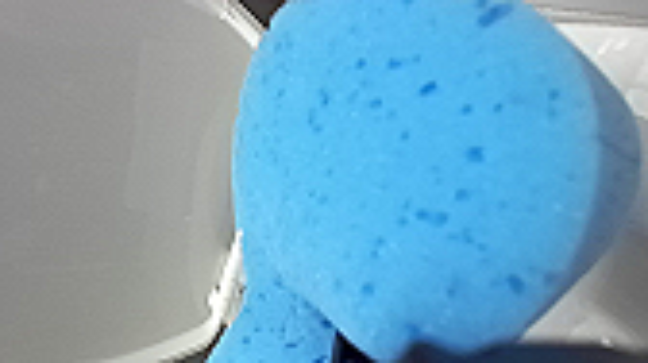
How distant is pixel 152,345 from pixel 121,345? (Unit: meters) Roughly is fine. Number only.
0.03
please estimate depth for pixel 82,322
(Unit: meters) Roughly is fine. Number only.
0.29
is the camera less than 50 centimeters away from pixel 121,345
Yes.
